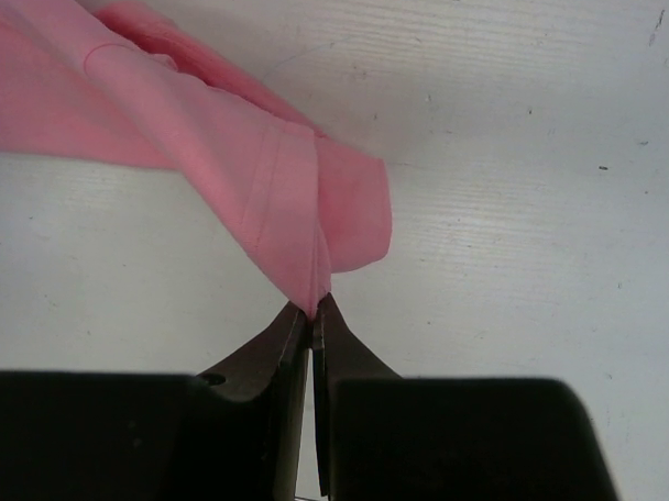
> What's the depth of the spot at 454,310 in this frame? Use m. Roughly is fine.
About 0.28m
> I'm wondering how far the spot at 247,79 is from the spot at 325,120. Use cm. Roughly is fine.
About 5cm
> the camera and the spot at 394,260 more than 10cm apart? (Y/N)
Y
